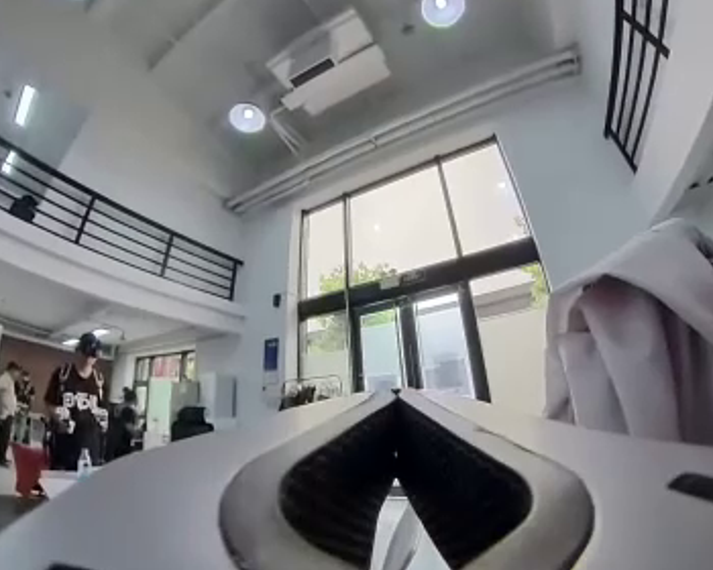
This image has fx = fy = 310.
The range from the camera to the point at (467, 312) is 381cm.
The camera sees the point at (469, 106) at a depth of 375cm.
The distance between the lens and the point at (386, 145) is 448cm.
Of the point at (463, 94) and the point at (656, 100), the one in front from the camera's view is the point at (656, 100).
